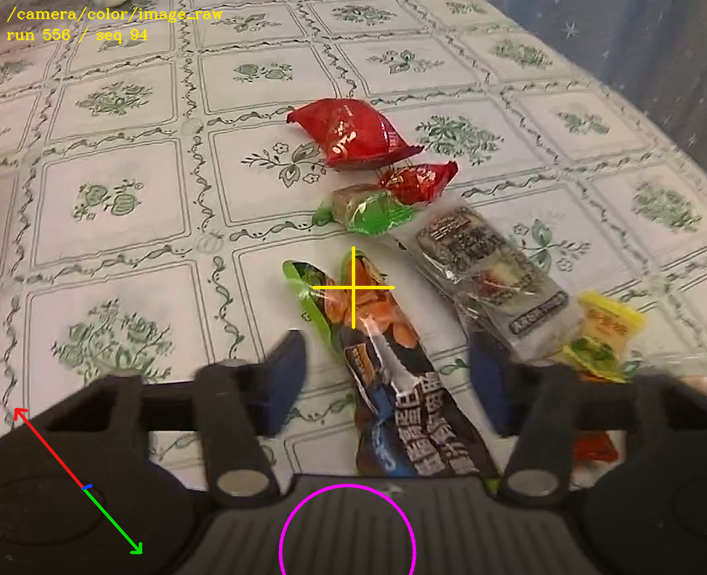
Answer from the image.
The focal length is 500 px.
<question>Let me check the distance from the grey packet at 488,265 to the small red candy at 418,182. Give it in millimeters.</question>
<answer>56 millimeters</answer>
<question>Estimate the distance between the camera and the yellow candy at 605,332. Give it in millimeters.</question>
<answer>189 millimeters</answer>
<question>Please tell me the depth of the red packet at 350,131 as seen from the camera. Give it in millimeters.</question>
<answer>232 millimeters</answer>
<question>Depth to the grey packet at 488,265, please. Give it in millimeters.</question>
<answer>196 millimeters</answer>
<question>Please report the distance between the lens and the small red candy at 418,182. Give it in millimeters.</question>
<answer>226 millimeters</answer>
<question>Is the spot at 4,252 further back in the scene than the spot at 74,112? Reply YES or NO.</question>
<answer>NO</answer>
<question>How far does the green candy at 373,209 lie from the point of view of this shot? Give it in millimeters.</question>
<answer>209 millimeters</answer>
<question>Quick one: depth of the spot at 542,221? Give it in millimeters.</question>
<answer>243 millimeters</answer>
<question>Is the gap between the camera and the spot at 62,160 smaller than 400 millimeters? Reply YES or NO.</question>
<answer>YES</answer>
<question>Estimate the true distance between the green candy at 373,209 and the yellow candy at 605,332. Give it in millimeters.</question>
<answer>112 millimeters</answer>
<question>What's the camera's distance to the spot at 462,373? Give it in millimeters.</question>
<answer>189 millimeters</answer>
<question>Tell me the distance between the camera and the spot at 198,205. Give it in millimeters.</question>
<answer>230 millimeters</answer>
